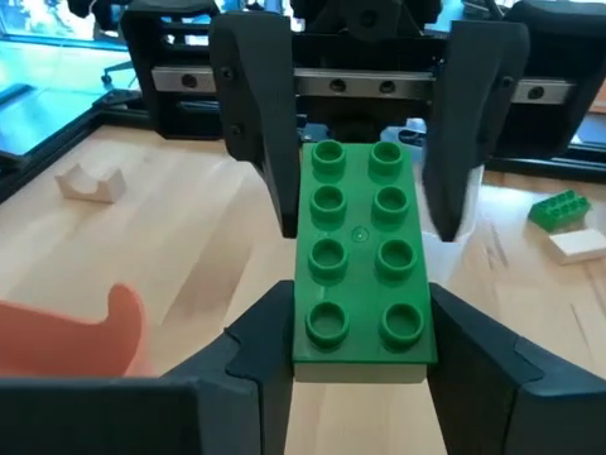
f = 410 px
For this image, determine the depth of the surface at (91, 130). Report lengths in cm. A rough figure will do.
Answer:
59
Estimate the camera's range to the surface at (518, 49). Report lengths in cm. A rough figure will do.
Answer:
14
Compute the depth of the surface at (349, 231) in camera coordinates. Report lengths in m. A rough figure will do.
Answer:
0.10
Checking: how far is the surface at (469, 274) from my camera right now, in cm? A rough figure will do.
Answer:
39
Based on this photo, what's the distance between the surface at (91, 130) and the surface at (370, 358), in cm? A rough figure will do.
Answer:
62
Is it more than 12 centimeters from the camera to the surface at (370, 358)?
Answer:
No.
